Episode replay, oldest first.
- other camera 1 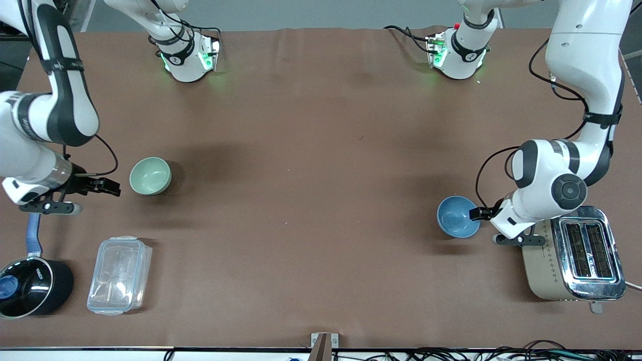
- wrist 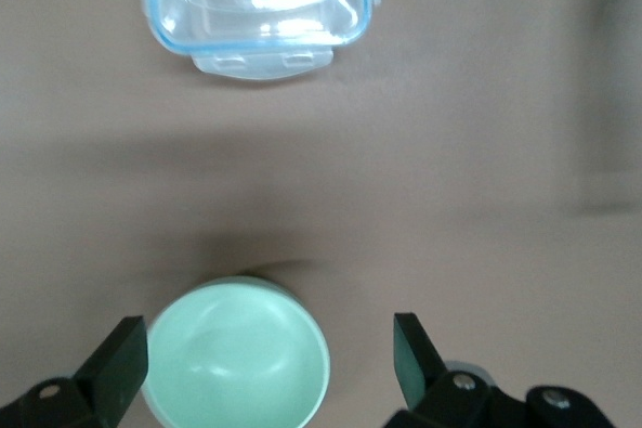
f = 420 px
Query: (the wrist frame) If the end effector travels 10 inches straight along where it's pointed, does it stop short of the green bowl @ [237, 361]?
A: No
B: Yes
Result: A: No
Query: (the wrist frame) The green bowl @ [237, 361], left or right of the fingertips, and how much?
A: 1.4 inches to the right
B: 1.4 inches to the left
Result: B: 1.4 inches to the left
